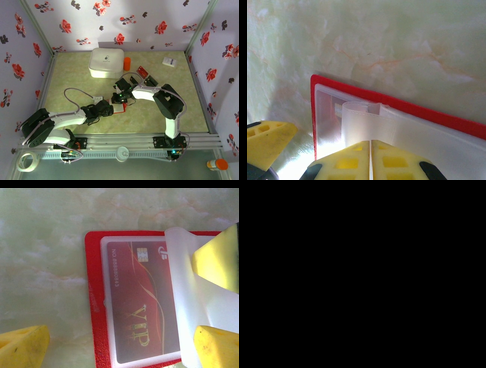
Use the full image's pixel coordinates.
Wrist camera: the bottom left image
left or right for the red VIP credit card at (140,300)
Right
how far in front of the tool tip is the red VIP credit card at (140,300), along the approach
2.0 centimetres
